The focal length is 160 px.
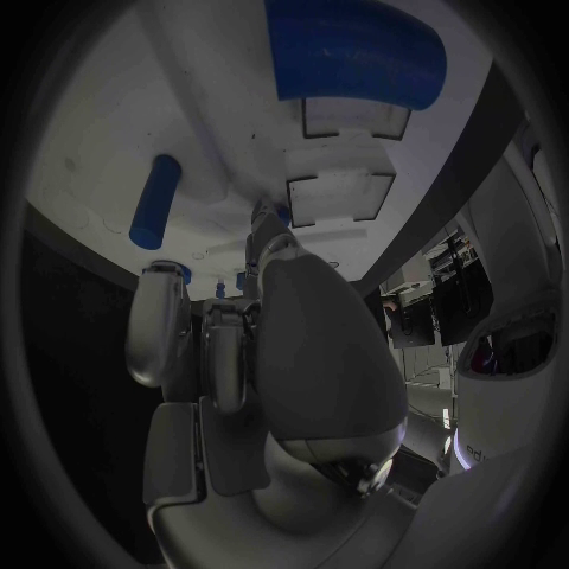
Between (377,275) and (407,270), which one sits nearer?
(377,275)

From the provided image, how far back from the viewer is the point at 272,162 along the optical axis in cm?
9.1

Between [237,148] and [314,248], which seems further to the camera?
[314,248]

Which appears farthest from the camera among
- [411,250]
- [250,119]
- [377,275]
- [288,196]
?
[377,275]

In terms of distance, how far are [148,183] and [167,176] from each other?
0.010 meters

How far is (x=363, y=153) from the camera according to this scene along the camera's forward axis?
79mm

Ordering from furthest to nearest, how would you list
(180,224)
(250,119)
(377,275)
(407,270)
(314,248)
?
1. (407,270)
2. (377,275)
3. (314,248)
4. (180,224)
5. (250,119)

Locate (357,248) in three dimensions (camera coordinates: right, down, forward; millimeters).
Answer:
(94, -33, 179)

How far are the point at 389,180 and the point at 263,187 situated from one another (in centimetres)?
8.6

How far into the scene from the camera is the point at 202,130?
6.0 cm

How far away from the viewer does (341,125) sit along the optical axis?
64 millimetres

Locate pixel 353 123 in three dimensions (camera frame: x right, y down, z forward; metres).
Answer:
(0.039, -0.068, 0.063)

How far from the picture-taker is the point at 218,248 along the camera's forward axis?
0.168 m

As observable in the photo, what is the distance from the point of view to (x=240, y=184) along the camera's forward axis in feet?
0.336

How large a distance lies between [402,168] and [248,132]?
11.3cm

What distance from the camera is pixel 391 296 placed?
1.665 metres

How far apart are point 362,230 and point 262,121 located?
0.444 feet

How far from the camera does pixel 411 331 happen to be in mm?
1300

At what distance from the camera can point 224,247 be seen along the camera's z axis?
16.7 centimetres

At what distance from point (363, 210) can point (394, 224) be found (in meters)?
0.080

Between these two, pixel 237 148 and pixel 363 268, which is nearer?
pixel 237 148

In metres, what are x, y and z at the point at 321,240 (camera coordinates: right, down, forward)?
(0.043, -0.036, 0.162)

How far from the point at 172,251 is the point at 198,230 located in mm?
55
